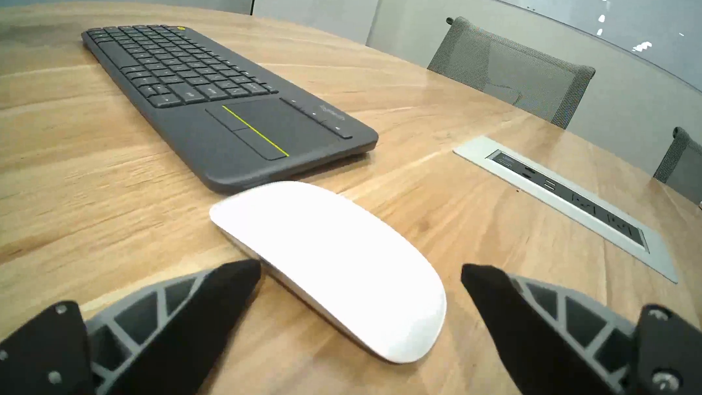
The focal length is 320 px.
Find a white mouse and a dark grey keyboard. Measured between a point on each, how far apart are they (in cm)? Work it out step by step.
White mouse: pixel (343, 260), depth ≈ 12.0 cm
Dark grey keyboard: pixel (174, 71), depth ≈ 25.2 cm
Offset across the image ≈ 19.4 cm
Depth offset = 25.2 - 12.0 = 13.2 cm
Total distance = √(offset across the image² + depth offset²) = √(19.4² + 13.2²) = 23.5 cm
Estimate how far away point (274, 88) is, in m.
0.270
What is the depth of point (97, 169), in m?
0.148
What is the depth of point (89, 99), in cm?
20.5
